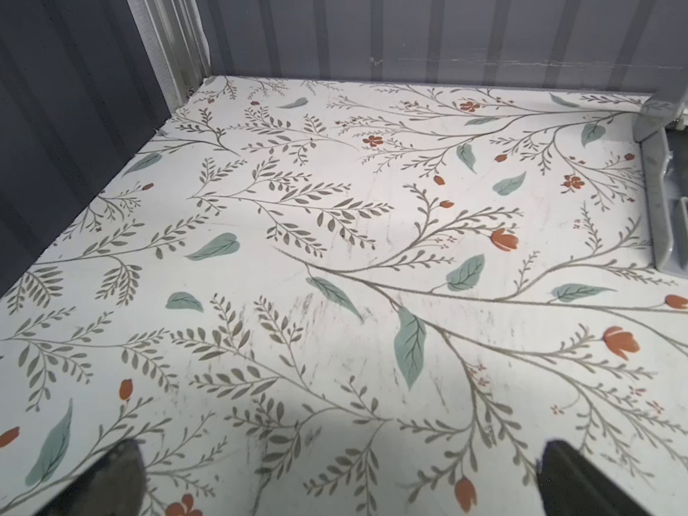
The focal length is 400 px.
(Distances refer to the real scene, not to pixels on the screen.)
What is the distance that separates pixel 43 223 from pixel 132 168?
0.268 ft

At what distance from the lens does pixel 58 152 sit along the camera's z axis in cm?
31.4

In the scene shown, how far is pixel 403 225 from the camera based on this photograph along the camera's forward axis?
0.806 ft

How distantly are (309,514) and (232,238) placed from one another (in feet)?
0.492

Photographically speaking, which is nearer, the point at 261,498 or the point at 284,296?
the point at 261,498

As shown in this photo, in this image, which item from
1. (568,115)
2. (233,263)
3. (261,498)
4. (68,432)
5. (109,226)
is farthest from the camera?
(568,115)

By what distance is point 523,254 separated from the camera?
0.225m

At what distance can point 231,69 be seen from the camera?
1.409 feet

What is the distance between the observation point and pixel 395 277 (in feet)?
0.725

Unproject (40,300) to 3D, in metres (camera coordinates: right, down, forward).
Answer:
(-0.173, 0.022, 0.229)

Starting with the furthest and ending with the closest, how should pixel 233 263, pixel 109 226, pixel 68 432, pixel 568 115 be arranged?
pixel 568 115
pixel 109 226
pixel 233 263
pixel 68 432

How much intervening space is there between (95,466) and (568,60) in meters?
0.428

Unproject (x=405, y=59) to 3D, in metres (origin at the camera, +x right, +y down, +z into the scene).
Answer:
(0.061, -0.184, 0.383)

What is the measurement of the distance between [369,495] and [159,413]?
98mm

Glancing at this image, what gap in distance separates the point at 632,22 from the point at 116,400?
1.466 ft

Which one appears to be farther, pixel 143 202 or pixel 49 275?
pixel 143 202

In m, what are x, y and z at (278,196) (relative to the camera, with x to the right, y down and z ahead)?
(-0.045, -0.040, 0.272)

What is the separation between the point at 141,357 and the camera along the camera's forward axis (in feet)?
0.663

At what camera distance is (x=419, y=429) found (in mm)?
171

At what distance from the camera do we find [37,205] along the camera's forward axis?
11.97 inches

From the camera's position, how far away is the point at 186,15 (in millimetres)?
392

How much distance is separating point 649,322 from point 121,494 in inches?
8.73

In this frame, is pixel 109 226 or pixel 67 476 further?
pixel 109 226
